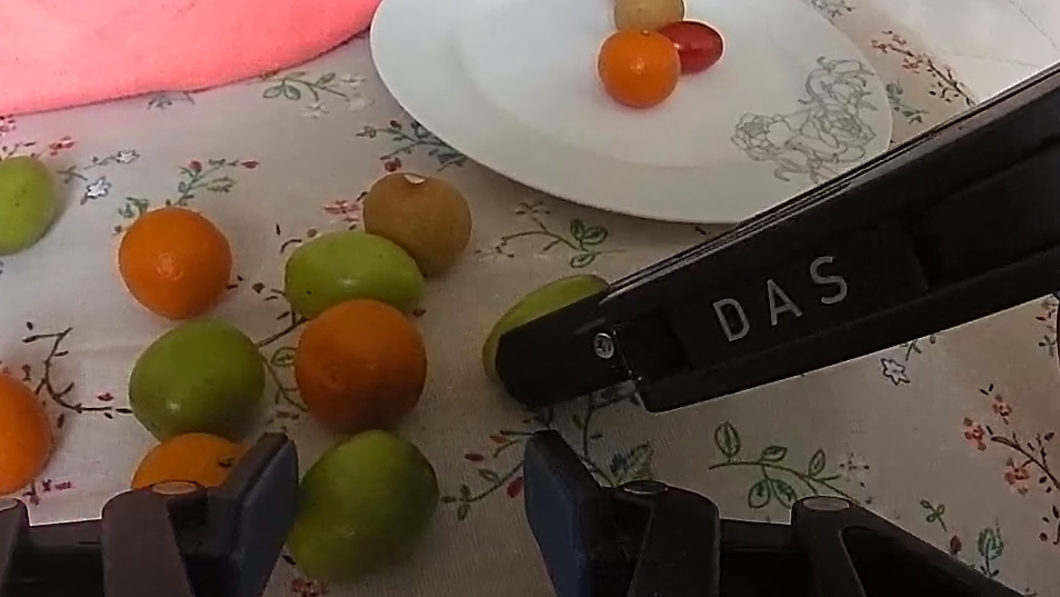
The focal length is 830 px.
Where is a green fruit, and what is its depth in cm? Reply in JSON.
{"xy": [369, 495], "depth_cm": 16.7}
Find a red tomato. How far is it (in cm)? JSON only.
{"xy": [696, 43], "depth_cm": 30.9}
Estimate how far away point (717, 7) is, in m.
0.357
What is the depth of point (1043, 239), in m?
0.072
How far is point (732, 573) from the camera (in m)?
0.090
